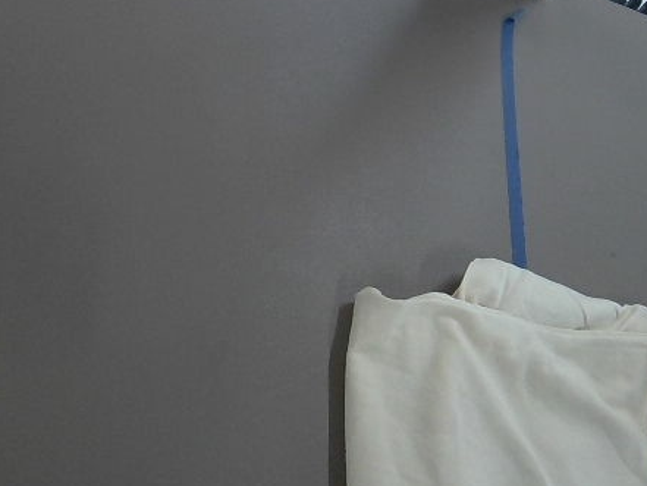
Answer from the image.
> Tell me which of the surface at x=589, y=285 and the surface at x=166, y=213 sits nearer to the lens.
The surface at x=166, y=213.
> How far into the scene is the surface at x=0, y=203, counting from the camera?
Roughly 29.3 cm.
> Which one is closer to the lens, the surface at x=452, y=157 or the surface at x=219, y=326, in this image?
The surface at x=219, y=326.
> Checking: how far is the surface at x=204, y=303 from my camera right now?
Roughly 31.7 cm.
